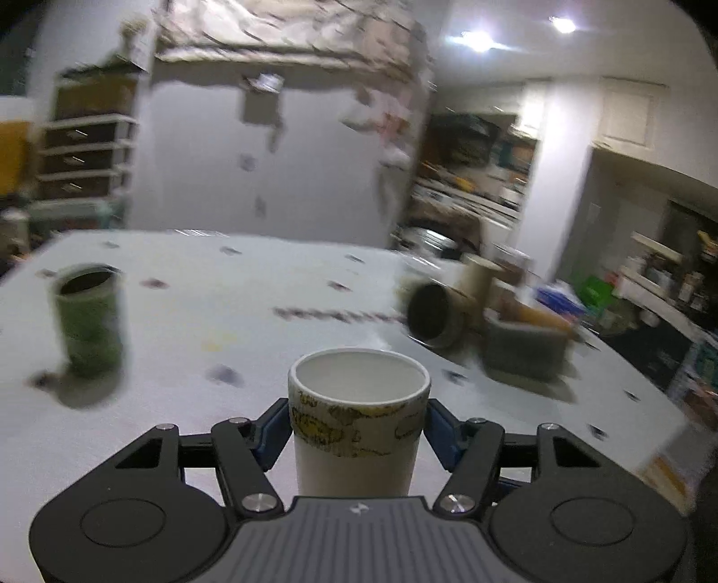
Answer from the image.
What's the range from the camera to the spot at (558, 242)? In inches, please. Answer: 66.2
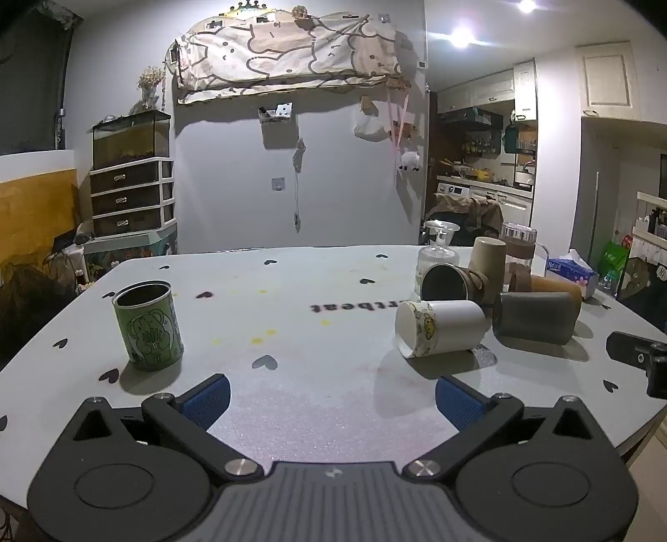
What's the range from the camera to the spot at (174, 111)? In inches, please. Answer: 40.0
